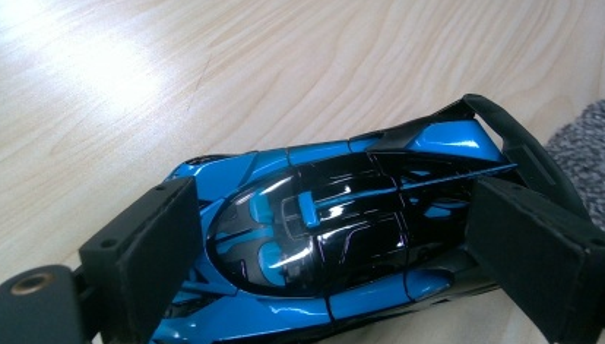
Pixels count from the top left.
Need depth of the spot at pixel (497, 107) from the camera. Along the camera's viewing axis, the spot at pixel (497, 107) is 12.1 centimeters out.
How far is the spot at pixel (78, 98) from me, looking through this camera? The estimated depth of the spot at pixel (78, 98) from the camera is 16.1 centimeters.
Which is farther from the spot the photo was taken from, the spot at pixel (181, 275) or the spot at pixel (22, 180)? As for the spot at pixel (181, 275) and the spot at pixel (22, 180), the farther away is the spot at pixel (22, 180).
